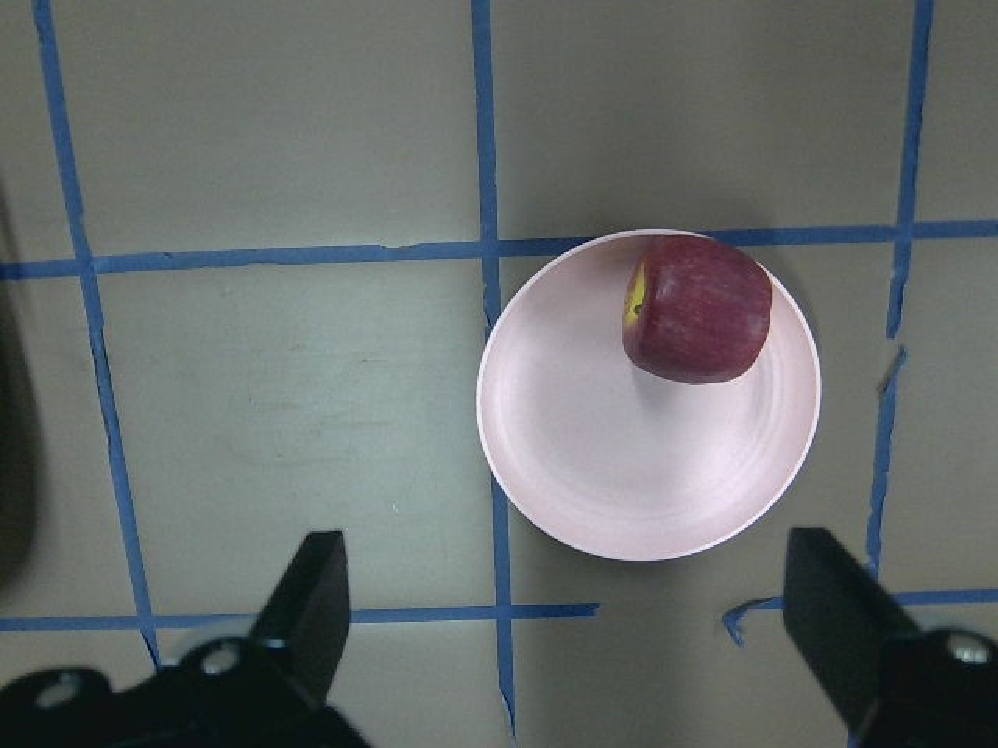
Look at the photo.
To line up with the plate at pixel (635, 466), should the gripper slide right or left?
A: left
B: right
B: right

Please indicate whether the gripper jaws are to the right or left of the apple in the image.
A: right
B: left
B: left

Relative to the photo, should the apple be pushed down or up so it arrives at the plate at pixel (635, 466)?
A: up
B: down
B: down

